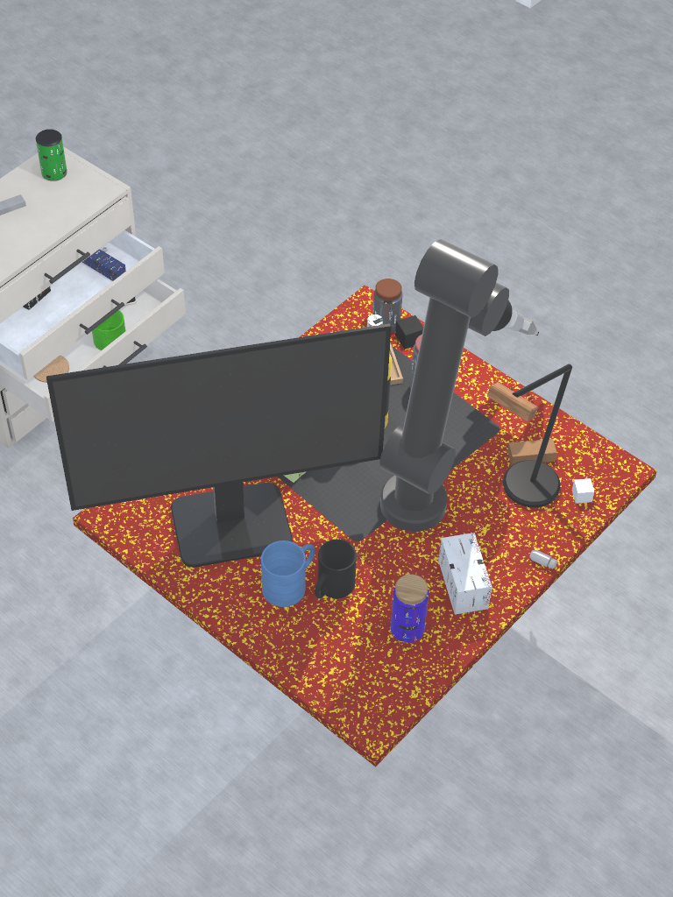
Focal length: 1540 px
Q: I'd like to know which is nearer the camera: the box at (464,573) or the surface at (178,896).
A: The box at (464,573)
Q: From where this photo was taken, how far away is the cube at (408,331)?
A: About 3.32 m
Q: depth of the plug at (542,559)
A: About 2.98 m
Q: Estimate depth: the surface at (392,445).
A: About 2.93 m
Q: Which one is deeper in the image, the surface at (594,562) or the surface at (384,395)?
A: The surface at (594,562)
Q: please estimate depth for the jar at (409,608)
A: About 2.78 m
Q: I want to know how far the surface at (392,499) is from the cube at (408,331).
A: About 0.45 m
Q: From the viewpoint of this shot, is the surface at (125,377) under 5.4 m away?
A: Yes
